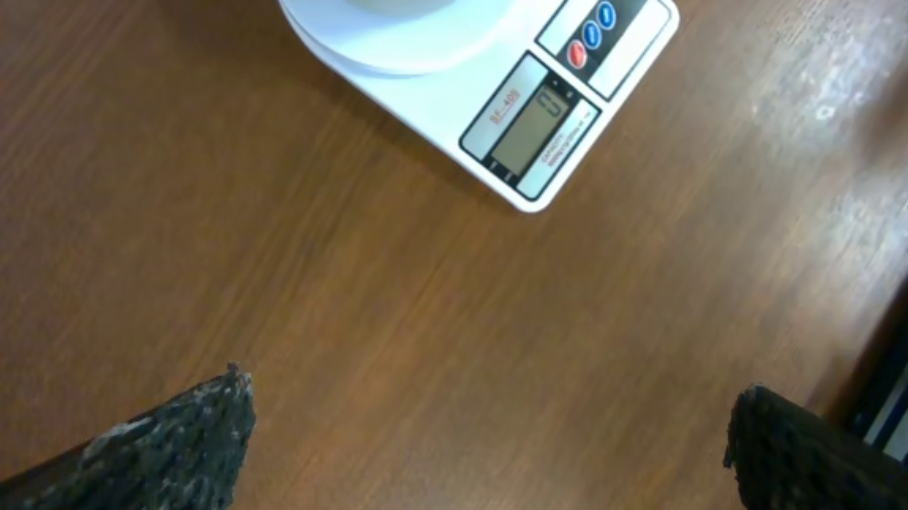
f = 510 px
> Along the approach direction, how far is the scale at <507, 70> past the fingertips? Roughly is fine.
23 centimeters
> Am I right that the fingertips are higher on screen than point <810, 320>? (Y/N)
N
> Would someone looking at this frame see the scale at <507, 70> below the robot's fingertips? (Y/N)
N
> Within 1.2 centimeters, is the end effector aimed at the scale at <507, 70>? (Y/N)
N
